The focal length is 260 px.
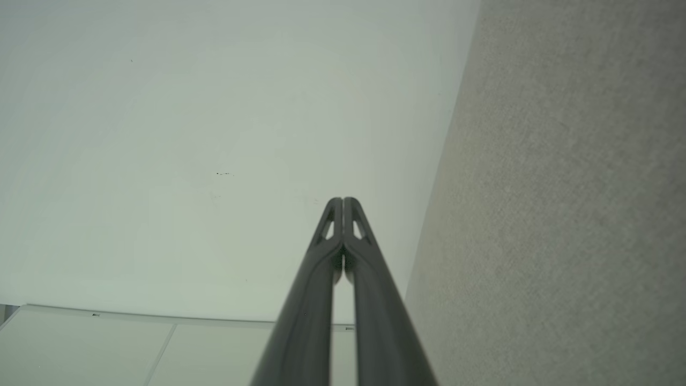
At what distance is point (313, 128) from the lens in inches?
20.68

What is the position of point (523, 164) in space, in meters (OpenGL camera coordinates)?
(0.132, 0.018, -0.187)

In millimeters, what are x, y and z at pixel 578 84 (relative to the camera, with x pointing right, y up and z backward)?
(135, 60, -143)

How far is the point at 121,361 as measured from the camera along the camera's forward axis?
663 millimetres

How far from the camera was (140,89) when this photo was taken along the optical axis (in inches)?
19.42

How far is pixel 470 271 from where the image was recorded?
10.44 inches

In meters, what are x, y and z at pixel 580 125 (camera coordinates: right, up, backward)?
(0.134, 0.036, -0.141)

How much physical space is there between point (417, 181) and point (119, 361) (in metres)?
0.900

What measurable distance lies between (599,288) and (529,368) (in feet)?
0.293

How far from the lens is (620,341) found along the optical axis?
0.120 m

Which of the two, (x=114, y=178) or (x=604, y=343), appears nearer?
(x=604, y=343)

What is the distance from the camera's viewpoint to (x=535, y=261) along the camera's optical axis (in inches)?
6.87

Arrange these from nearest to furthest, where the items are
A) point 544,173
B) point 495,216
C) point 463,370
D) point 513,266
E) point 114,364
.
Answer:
point 544,173
point 513,266
point 495,216
point 463,370
point 114,364

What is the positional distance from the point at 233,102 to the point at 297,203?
25.2 centimetres

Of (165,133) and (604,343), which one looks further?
(165,133)

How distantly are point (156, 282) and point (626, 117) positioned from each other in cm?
92.0

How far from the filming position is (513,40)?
7.96 inches

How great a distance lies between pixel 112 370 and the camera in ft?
2.137

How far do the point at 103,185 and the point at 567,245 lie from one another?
80.3cm

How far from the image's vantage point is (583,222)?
5.51 inches

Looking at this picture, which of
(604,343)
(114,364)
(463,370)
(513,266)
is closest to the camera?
(604,343)
